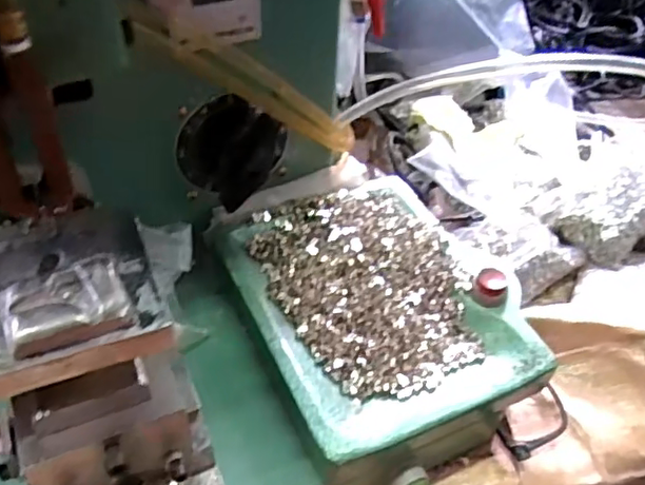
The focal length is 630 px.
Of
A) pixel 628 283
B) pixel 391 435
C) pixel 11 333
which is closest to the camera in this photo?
pixel 11 333

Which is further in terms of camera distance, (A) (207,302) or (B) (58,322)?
(A) (207,302)

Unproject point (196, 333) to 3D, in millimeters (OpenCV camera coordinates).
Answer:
(-82, 59, 410)

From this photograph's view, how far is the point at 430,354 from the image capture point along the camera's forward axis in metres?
0.37

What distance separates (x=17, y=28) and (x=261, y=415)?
258mm

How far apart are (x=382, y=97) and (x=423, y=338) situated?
6.71 inches

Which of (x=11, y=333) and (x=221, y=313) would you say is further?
(x=221, y=313)

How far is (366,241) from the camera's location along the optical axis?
1.397 ft

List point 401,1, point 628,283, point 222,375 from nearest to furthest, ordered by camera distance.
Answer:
point 222,375
point 628,283
point 401,1

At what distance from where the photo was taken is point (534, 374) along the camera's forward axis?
0.36 metres

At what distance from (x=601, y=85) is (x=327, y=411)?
0.57 m

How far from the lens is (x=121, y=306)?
0.802 ft

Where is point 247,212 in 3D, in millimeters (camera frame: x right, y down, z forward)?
(-54, -22, 453)

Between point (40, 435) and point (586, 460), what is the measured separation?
323 millimetres

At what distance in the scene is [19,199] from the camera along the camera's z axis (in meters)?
0.21

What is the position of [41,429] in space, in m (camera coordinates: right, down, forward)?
(-0.122, 0.081, 0.274)

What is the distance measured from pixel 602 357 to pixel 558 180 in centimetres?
18.0

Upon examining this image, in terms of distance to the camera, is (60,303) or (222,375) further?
(222,375)

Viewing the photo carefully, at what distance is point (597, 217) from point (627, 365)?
131 mm

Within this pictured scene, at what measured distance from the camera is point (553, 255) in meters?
0.49

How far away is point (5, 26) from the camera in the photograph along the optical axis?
17.8cm

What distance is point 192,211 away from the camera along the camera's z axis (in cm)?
43.9

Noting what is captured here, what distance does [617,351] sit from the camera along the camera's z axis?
436mm
